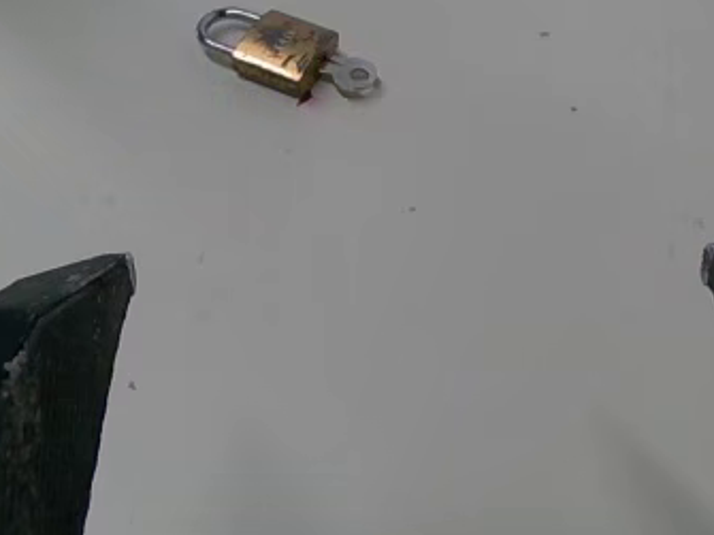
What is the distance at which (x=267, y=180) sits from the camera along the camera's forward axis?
20.5 centimetres

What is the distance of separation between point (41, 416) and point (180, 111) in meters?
0.155

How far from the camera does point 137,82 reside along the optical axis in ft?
0.732

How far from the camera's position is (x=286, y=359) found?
0.566 ft

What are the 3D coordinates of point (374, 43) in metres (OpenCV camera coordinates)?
(0.005, -0.063, 0.231)

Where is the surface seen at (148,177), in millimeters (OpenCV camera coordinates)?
(-51, -22, 206)

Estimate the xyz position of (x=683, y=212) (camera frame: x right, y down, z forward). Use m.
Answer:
(0.076, -0.013, 0.197)

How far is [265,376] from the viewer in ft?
0.553

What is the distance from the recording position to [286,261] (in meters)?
0.192

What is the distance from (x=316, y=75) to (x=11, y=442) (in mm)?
169

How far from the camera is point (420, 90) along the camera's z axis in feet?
0.728

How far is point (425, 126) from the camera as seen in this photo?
0.215 m

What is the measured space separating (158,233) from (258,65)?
0.054 metres

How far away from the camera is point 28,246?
19.5 centimetres

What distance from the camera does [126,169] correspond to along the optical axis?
0.207 meters
